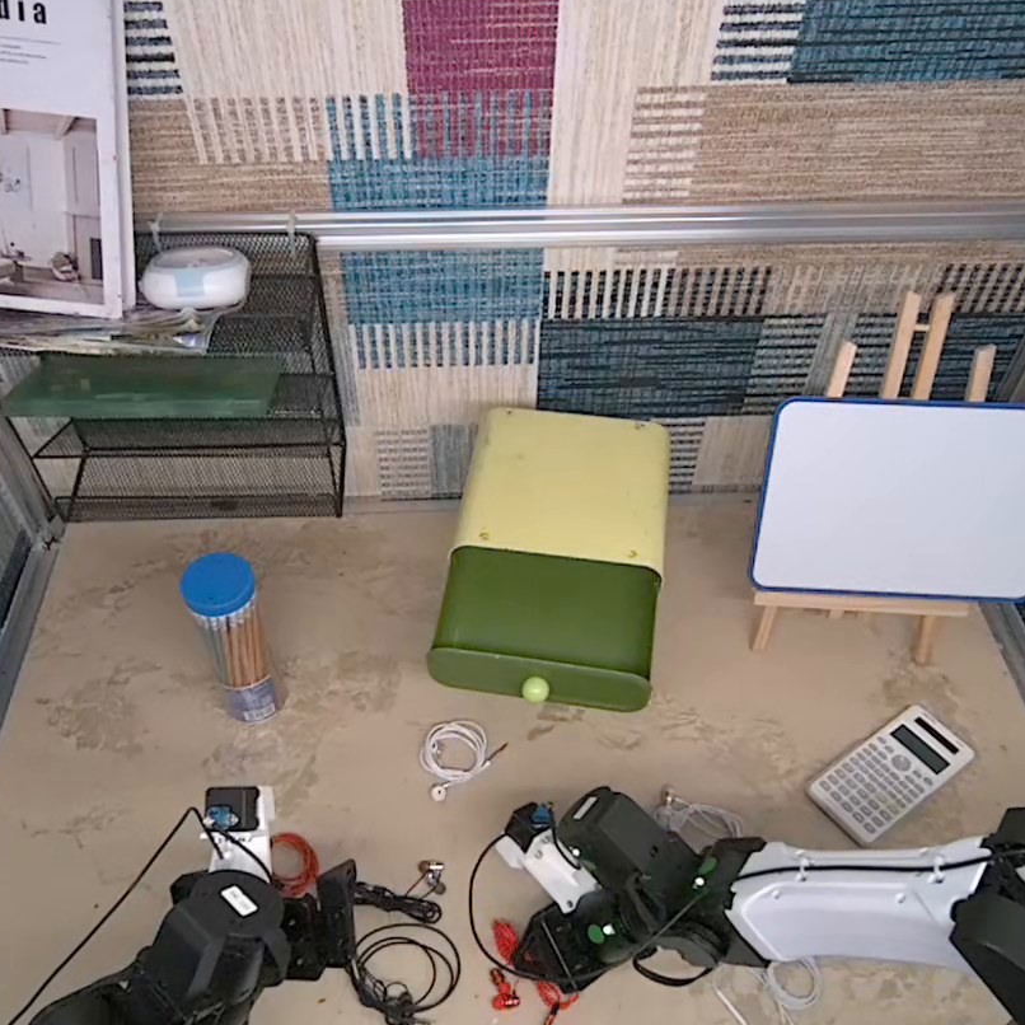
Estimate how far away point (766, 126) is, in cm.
90.8
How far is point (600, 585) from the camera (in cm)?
91.1
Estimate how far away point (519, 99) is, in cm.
88.0
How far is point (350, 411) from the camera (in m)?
1.158
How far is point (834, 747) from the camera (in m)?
1.011
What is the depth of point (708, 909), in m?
0.643
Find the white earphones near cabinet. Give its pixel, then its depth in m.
(453, 749), 1.004 m
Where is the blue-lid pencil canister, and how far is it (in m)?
(220, 589), 0.890 m
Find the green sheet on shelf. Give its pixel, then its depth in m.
(66, 388), 1.002 m
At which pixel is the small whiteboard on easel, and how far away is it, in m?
(925, 502), 0.956 m
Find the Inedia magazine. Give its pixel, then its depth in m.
(14, 64), 0.772 m
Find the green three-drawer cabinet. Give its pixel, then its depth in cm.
(551, 586), 91.6 cm
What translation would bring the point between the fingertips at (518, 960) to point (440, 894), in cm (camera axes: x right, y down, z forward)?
-7.1, -4.6, 4.2
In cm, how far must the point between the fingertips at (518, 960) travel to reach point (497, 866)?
10.0
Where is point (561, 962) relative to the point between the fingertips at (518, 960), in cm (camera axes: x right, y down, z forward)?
3.0, -3.6, -9.7
